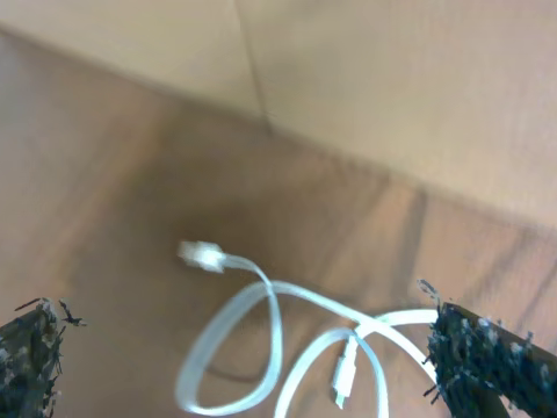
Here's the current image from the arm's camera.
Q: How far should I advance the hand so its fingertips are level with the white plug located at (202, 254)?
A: 0.163 m
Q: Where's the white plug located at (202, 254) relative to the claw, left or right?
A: left
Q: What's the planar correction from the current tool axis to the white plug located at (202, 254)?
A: left 0.026 m and down 0.074 m
